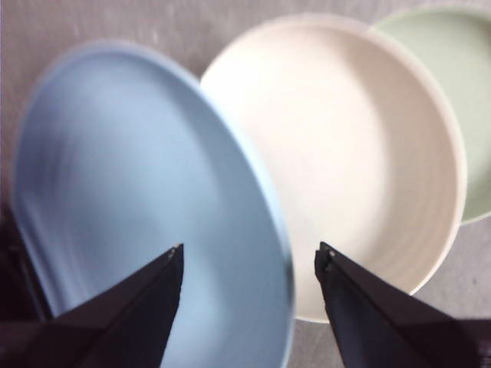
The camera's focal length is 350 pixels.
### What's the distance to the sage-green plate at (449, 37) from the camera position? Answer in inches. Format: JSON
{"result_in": 12.1}

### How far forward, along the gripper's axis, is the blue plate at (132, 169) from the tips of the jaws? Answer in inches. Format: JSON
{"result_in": 2.7}

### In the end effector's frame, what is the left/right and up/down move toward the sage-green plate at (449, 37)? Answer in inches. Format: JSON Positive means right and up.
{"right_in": 6.8, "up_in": 3.3}

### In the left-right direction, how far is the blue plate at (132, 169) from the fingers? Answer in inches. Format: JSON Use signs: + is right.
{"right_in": -2.6}

